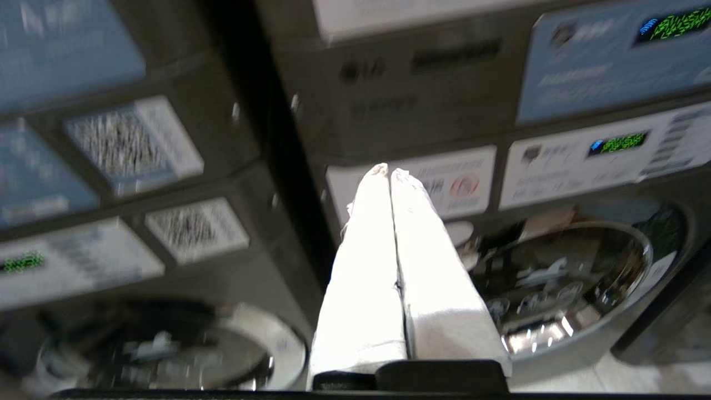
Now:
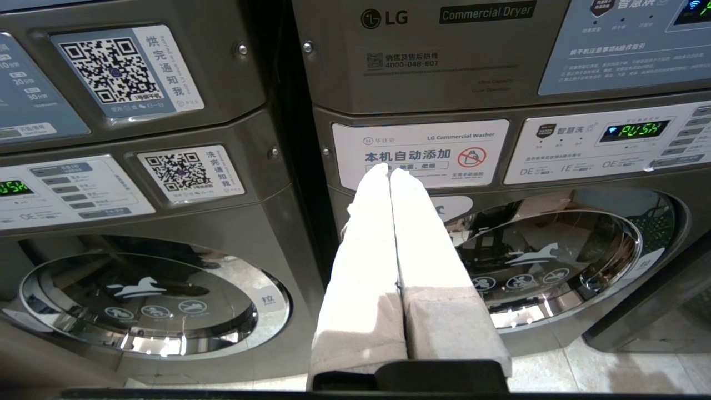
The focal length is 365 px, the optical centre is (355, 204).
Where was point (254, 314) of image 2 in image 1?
[271, 360]
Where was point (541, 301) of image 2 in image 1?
[559, 319]
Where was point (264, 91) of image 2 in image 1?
[259, 144]
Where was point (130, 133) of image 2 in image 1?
[136, 196]
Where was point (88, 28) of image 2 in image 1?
[94, 108]
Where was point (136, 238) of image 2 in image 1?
[149, 295]
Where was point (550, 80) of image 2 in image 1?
[527, 106]
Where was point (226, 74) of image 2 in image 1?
[222, 134]
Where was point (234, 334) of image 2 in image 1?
[252, 381]
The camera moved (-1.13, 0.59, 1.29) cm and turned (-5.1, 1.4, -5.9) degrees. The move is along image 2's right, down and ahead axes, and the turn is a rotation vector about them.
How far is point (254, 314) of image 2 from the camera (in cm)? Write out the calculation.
Same point in image 1: (271, 360)
Lens distortion: small
Corrected for the turn = (271, 360) rotated by (5.1, -1.4, 5.9) degrees = (251, 314)
Parallax in x = 251 - 254 = -3 px, too small to triangulate
Depth: about 75.4 cm
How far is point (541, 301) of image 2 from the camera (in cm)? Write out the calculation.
Same point in image 1: (559, 319)
Lens distortion: small
Corrected for the turn = (559, 319) rotated by (5.1, -1.4, 5.9) degrees = (532, 302)
Parallax in x = 532 - 541 = -9 px, too small to triangulate
Depth: about 80.5 cm
